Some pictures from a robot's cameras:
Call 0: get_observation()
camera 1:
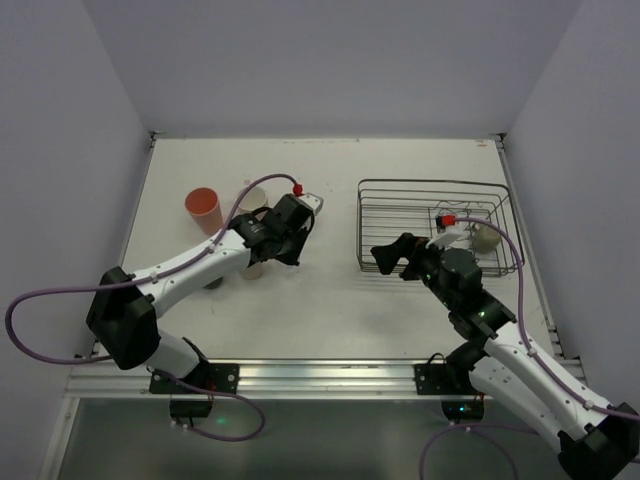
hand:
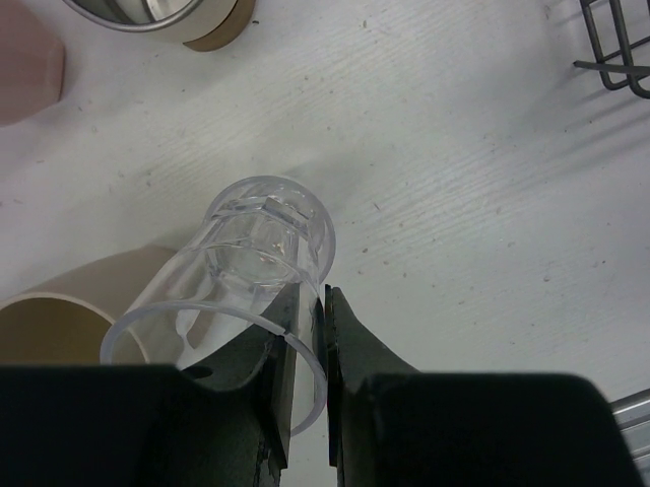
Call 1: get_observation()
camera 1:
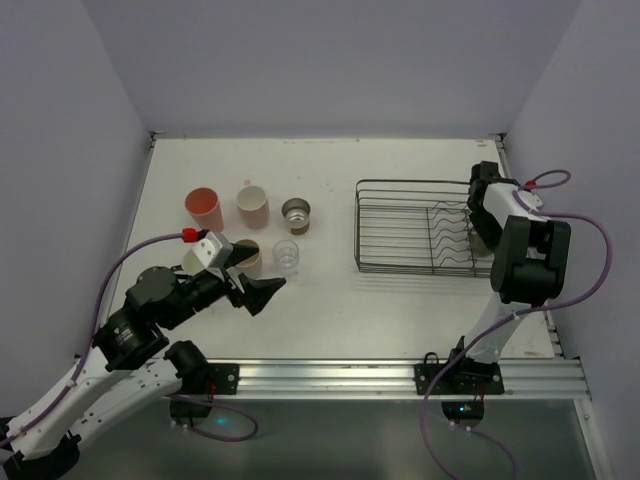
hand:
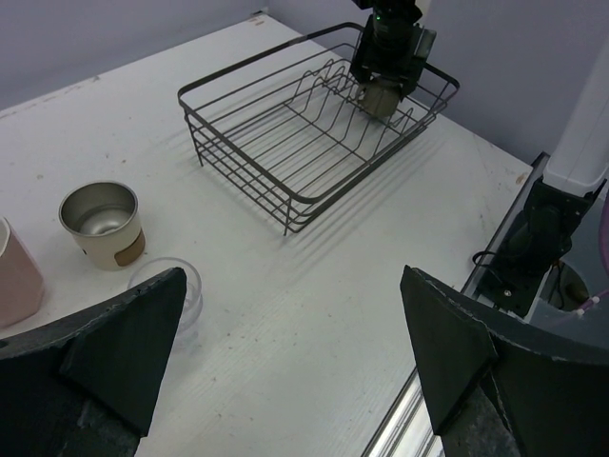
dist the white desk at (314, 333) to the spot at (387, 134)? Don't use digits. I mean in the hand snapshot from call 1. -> Forty-one centimetres
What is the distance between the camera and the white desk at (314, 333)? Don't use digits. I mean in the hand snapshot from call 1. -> Forty-four centimetres
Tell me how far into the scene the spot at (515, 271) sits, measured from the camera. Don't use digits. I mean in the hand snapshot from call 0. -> Twenty-six centimetres
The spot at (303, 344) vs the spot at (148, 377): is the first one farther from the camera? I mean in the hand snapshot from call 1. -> Yes
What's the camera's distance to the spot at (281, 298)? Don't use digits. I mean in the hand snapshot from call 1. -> Forty-six centimetres
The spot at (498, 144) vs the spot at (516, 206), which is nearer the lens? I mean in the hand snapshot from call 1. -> The spot at (516, 206)
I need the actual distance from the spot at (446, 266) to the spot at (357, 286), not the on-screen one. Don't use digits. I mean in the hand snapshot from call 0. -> Six centimetres
